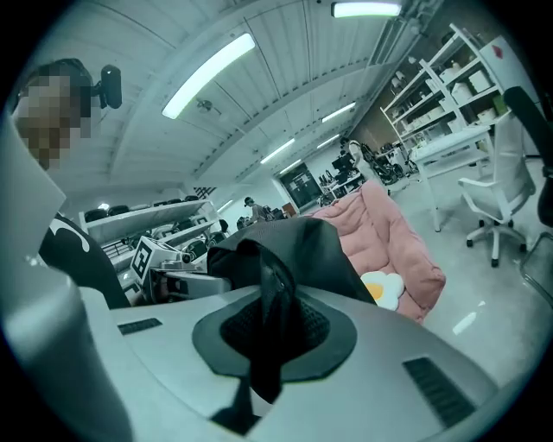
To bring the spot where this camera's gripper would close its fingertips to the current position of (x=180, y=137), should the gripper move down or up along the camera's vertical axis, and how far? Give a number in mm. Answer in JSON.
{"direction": "up", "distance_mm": 1497}

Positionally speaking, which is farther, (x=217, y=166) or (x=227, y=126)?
(x=217, y=166)

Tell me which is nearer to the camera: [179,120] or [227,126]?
[179,120]

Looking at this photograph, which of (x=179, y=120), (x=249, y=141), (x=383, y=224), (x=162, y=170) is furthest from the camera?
(x=249, y=141)

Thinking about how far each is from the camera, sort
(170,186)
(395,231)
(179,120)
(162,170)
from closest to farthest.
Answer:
(395,231), (179,120), (162,170), (170,186)

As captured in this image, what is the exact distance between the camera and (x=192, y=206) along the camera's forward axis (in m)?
2.128

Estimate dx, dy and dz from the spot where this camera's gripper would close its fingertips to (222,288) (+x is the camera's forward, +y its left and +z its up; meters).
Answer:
(0.052, 0.068, -0.041)

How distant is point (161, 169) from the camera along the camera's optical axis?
80.17 inches

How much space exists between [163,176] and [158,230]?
4.710ft

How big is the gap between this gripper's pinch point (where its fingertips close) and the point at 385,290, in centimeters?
69.3

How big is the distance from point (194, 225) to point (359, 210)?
2327mm

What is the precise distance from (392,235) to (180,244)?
8.846ft

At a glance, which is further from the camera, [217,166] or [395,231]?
[217,166]

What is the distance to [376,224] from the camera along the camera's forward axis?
67.8 cm

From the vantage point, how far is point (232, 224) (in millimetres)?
5553

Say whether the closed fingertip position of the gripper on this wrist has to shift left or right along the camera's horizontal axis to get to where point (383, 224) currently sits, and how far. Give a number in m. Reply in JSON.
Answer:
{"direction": "right", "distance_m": 0.610}

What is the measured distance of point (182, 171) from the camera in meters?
2.587

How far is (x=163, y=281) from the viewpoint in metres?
0.157

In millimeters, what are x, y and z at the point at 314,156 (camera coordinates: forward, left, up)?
(5574, -1744, 2958)

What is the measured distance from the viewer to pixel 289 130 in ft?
11.954

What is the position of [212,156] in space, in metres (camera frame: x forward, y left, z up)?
(2.731, 1.552, 1.515)

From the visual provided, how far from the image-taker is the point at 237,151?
326.3 cm

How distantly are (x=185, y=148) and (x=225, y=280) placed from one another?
2966 millimetres

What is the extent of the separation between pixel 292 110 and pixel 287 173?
322.6cm

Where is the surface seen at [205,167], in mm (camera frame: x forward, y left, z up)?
(2830, 1771, 1308)

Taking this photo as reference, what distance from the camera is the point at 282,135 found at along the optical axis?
3806 millimetres

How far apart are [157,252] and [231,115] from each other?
2.802 meters
